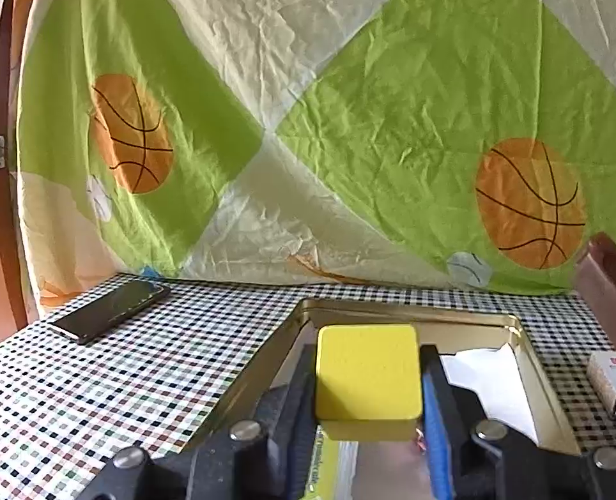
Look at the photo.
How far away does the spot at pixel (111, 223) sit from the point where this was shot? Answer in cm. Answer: about 50.3 cm
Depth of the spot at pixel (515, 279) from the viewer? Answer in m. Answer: about 0.442 m
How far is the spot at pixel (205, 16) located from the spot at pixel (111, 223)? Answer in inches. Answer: about 11.8 in
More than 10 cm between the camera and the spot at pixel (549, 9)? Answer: yep
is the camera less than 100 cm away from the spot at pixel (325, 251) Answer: yep
